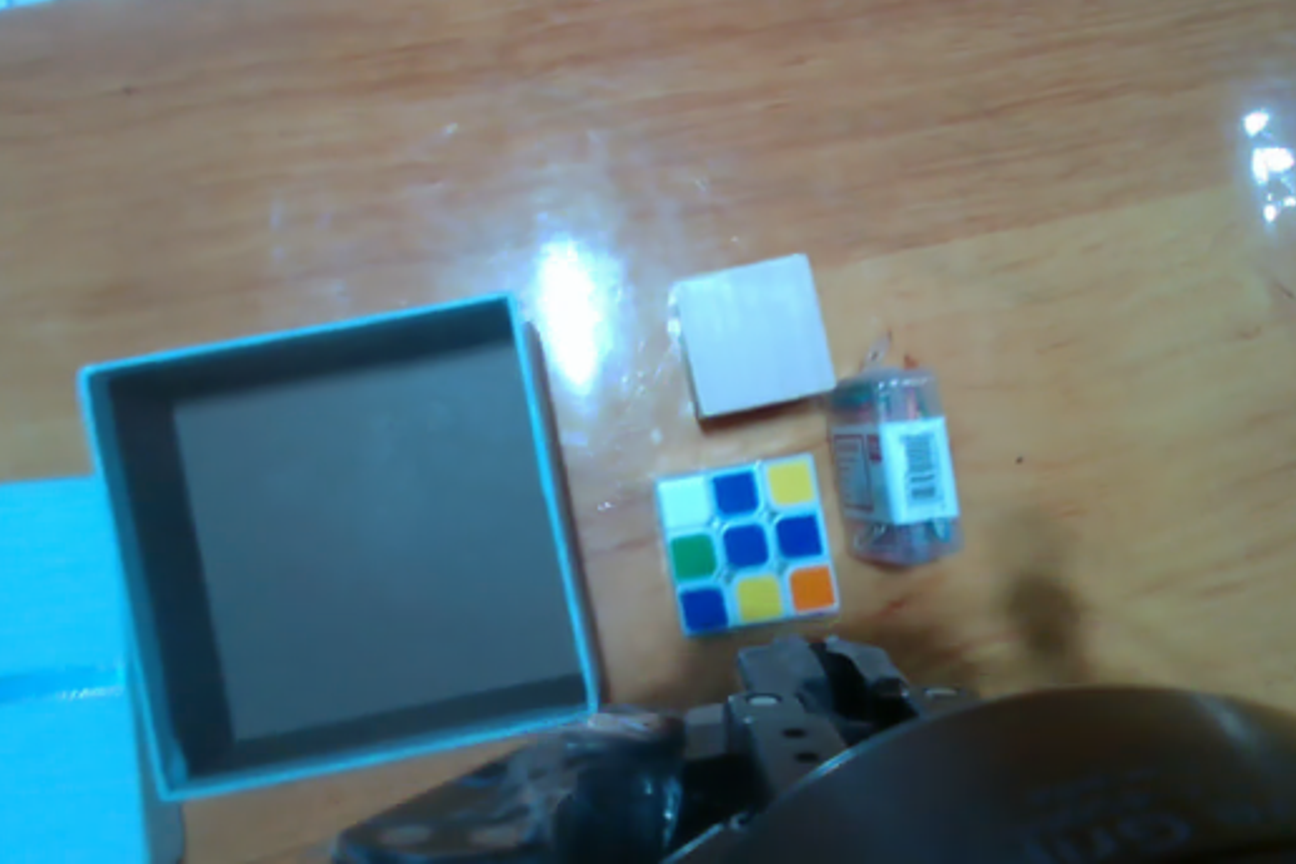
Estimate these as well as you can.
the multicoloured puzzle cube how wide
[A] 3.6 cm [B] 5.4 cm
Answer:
[B] 5.4 cm
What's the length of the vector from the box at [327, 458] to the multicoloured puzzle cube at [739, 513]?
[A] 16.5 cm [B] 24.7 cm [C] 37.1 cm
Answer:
[A] 16.5 cm
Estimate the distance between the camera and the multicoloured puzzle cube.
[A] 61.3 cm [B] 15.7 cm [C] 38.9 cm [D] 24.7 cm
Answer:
[C] 38.9 cm
